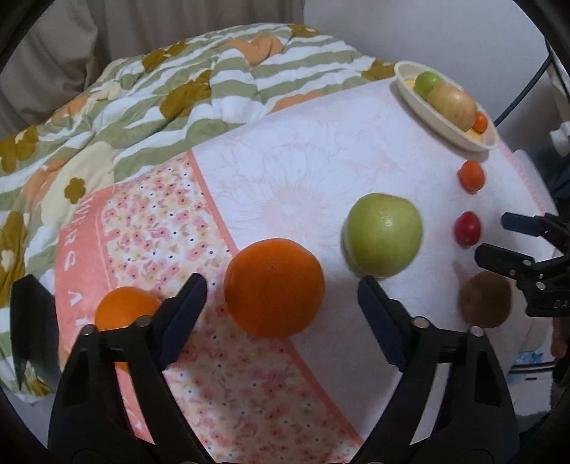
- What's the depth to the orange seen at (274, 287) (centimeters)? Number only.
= 10.2
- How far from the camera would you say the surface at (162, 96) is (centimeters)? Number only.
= 48.6
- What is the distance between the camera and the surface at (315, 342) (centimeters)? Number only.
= 12.8
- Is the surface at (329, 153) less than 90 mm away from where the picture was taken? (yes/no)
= No.
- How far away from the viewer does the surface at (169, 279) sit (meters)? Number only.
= 0.140
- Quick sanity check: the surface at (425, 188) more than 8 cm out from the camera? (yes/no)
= Yes.
